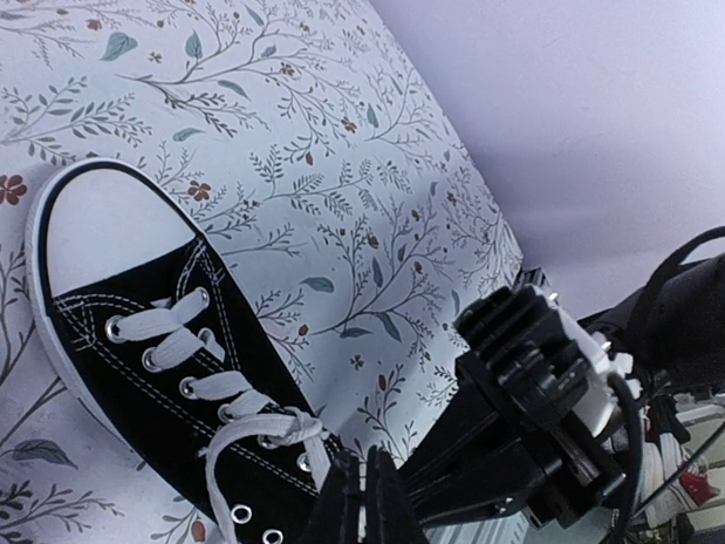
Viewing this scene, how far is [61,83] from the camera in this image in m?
0.16

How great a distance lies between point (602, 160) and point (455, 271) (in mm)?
330

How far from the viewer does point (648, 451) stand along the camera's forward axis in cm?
52.5

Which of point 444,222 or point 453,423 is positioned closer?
point 453,423

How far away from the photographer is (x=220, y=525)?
0.12 meters

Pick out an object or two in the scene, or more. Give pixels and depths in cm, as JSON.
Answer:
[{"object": "white toe cap", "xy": [108, 223], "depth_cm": 12.7}]

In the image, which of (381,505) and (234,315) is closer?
(381,505)

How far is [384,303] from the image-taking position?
0.29m

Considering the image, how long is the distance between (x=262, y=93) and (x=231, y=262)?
0.14m

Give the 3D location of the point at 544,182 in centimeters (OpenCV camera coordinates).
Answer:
(27.7, -13.5, 55.6)

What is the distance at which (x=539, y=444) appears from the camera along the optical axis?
139mm

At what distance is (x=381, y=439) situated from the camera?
242mm

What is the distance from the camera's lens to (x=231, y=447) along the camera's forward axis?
130 mm

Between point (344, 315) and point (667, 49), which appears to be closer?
point (344, 315)

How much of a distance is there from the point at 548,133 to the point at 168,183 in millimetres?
524

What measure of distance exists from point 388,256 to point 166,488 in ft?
0.76

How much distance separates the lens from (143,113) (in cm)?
19.3

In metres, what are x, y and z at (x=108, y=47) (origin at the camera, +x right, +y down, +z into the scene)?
(-0.156, -0.137, 0.184)
